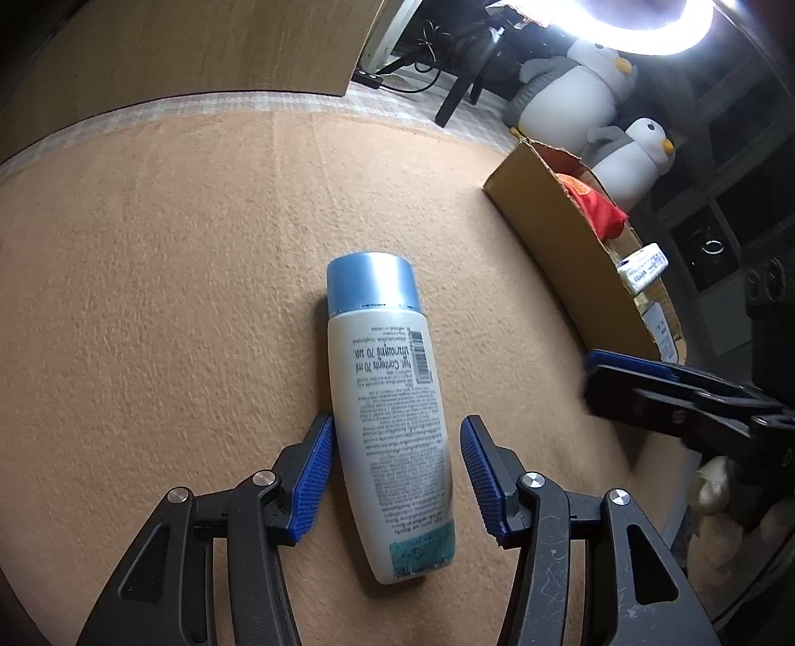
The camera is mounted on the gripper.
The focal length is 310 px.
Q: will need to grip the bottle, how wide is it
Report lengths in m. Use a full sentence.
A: Width-wise, the bottle comes in at 0.043 meters.
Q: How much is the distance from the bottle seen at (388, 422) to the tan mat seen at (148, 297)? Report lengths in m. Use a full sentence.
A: The actual distance between the bottle and the tan mat is close to 0.125 meters.
